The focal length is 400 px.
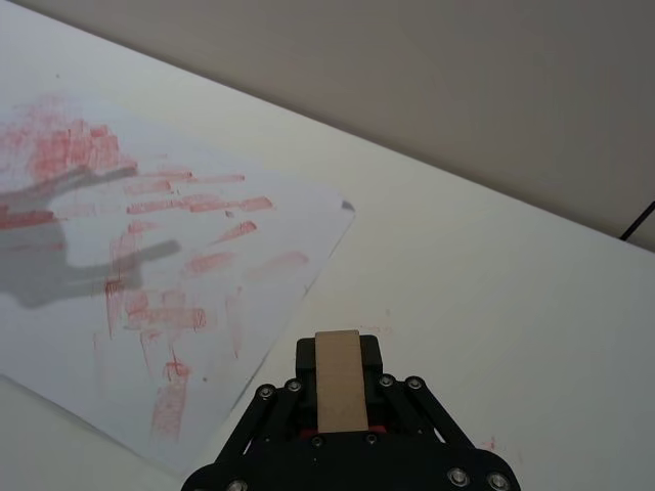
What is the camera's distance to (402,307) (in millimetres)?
246

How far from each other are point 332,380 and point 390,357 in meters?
0.085

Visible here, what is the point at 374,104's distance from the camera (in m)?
0.359

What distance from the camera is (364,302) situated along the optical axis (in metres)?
0.244

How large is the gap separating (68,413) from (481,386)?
0.669 ft

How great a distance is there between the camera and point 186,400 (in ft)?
0.623

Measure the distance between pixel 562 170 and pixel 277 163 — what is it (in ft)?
0.759

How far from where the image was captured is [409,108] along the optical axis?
0.348 meters

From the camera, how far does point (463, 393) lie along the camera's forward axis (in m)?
0.213

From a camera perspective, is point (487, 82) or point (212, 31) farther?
point (212, 31)

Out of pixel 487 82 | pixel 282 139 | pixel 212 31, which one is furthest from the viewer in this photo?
pixel 212 31

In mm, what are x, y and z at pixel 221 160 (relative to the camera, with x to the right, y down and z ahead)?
(-86, -69, 319)

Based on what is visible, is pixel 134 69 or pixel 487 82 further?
pixel 134 69

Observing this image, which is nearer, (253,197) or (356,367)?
(356,367)

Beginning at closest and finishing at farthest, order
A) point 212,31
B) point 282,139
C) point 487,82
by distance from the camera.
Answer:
1. point 487,82
2. point 282,139
3. point 212,31

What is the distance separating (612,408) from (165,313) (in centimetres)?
25.1

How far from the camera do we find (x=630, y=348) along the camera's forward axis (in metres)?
0.248

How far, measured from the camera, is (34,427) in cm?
17.4

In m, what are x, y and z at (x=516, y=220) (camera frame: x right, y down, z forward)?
(0.148, -0.020, 0.317)

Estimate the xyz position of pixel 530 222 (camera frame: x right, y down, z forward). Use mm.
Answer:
(160, -19, 319)

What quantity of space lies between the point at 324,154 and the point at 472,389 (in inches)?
8.53

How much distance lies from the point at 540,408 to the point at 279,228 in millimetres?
188

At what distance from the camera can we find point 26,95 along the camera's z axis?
34.3 cm
